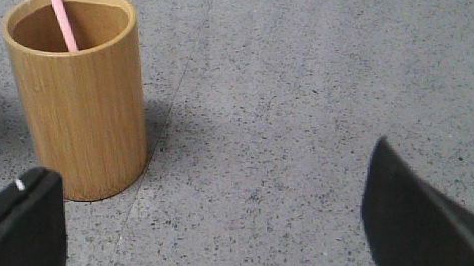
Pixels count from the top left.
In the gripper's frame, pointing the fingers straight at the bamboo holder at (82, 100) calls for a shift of 3.0 inches to the left and 2.2 inches down.
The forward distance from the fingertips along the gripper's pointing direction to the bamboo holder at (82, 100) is 6.9 inches.
